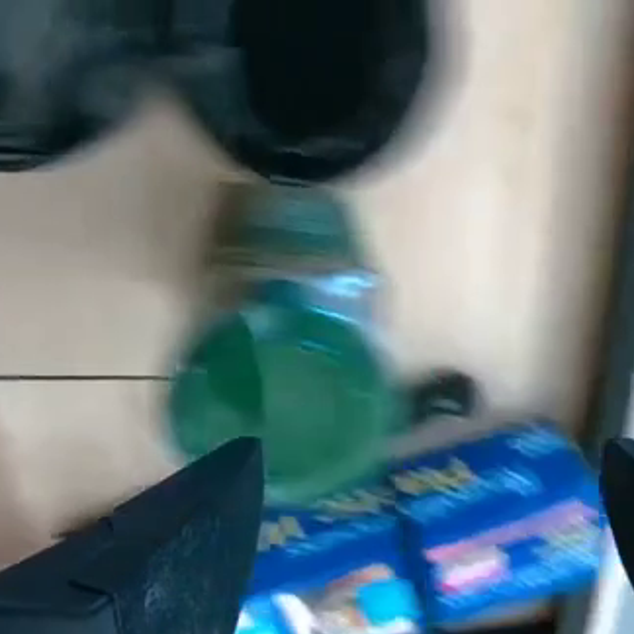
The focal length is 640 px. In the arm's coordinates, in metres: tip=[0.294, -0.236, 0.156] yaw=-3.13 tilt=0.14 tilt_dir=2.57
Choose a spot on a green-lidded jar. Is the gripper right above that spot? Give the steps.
Green-lidded jar: at (282, 392)
Spot straight below the gripper: (353, 229)
Error right in the image ≈ -0.027 m
Error up in the image ≈ 0.009 m, ignoring height (the point only appears below the landing spot because of the viewpoint)
Image right, in the arm's axes = (cos(yaw), sin(yaw)) = (cos(-3.13), sin(-3.13)) = (-1.000, -0.012)
Image up, in the arm's axes = (-sin(yaw), cos(yaw)) = (0.012, -1.000)
Move = error right * image right + error up * image up = -0.027 * (-1.000, -0.012) + 0.009 * (0.012, -1.000) = (0.027, -0.009) m
Target = tip + move = (0.294, -0.236) + (0.027, -0.009) = (0.321, -0.245) m
Distance to move = sqrt(0.027^2 + (-0.009)^2) = 0.028 m
Lined up (within 0.02 m)? 0.028 >= 0.02, so no
